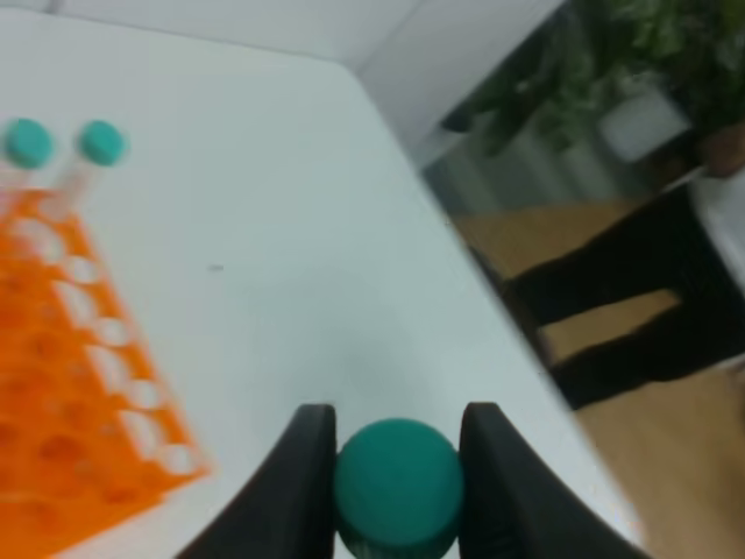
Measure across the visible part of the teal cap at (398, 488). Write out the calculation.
Real span ≈ 2.0 cm
Edges: (334, 488), (462, 488)
Apparent span = 462 - 334 = 128 px
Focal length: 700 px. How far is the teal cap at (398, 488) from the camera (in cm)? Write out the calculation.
Distance from the camera = focal length × real span / apparent span = 700 × 2.0 / 128 = 10.9 cm
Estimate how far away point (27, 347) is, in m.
0.335
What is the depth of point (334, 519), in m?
0.113
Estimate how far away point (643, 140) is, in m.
4.052
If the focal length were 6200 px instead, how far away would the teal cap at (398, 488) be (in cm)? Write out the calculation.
Distance from the camera = focal length × real span / apparent span = 6200 × 2.0 / 128 = 96.9 cm
